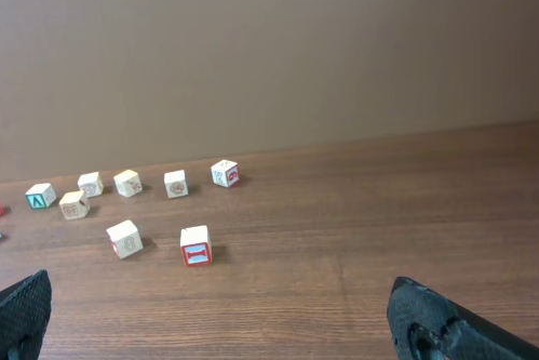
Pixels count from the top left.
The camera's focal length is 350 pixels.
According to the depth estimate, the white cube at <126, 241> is 41cm from the camera.
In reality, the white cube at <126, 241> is 3cm wide.
